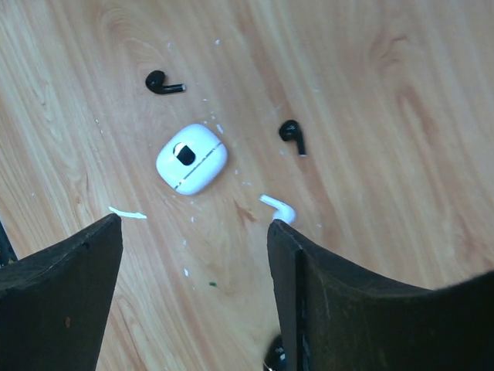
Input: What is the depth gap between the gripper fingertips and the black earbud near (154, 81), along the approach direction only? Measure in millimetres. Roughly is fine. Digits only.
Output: 152
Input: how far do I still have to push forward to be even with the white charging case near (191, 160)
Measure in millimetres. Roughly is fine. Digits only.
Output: 95
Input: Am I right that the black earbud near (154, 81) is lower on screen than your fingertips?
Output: no
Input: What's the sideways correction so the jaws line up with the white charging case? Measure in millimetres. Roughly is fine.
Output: left by 7
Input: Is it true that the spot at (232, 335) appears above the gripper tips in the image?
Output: no
